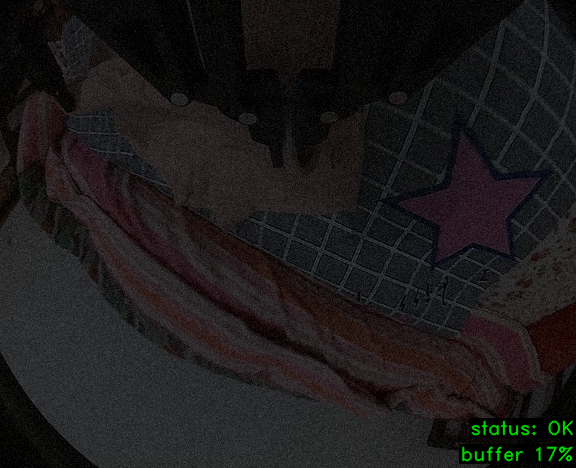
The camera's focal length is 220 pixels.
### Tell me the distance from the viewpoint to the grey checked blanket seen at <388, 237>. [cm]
about 24.7 cm

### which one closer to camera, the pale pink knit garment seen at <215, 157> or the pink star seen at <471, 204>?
the pink star

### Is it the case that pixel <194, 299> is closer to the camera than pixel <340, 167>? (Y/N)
N

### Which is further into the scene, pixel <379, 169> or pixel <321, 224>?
pixel <321, 224>

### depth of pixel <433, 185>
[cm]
about 17.4 cm

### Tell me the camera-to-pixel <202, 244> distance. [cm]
about 32.5 cm

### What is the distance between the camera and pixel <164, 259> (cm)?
about 30.7 cm

